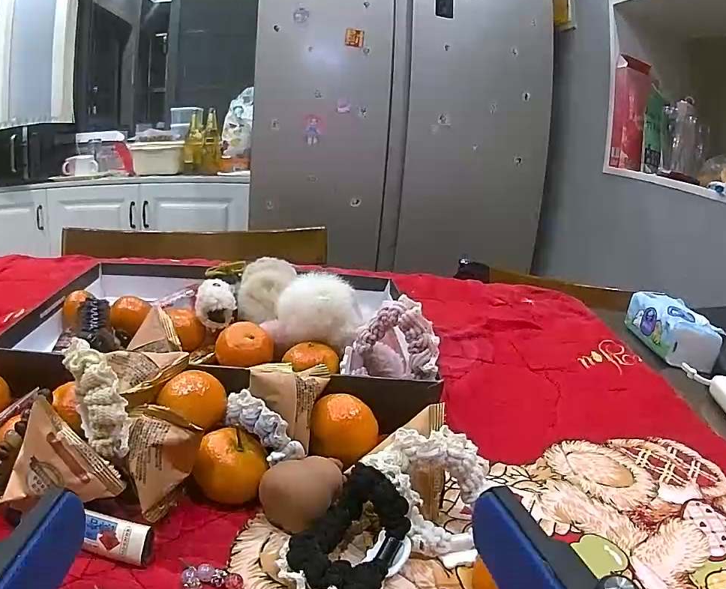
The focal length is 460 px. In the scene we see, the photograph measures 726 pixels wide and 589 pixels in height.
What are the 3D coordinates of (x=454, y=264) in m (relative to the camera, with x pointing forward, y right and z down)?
(1.407, 0.281, -0.094)

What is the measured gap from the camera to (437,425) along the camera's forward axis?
21.8cm

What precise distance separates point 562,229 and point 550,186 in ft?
0.508

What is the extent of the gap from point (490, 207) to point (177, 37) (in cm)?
162.7

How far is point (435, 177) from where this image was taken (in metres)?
1.322

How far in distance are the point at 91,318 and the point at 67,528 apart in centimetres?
27.1

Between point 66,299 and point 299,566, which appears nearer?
point 299,566

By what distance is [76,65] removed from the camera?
1.799 m

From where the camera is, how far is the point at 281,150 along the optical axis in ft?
4.141

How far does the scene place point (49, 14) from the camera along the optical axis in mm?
1595

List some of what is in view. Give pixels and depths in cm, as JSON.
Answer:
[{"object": "black scrunchie", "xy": [346, 533], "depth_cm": 19.0}, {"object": "tissue pack", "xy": [668, 327], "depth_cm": 50.2}, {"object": "dark shallow box", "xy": [16, 359], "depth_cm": 24.1}]

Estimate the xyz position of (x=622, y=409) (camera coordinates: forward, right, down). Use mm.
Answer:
(347, 230, 89)

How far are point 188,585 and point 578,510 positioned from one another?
0.213m

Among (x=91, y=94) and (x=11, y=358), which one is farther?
(x=91, y=94)

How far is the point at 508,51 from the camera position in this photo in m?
1.218

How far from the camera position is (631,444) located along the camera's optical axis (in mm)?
297

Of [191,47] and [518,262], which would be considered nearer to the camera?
[518,262]

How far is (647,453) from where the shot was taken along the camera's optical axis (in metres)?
0.286
